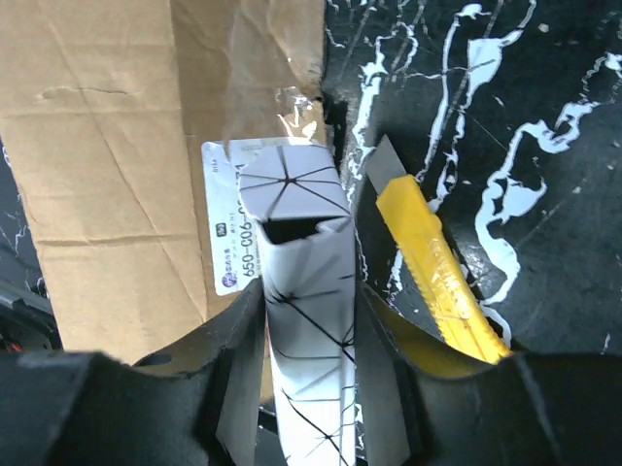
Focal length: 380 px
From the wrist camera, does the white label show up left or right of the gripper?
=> left
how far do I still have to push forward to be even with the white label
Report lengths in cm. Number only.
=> 3.9
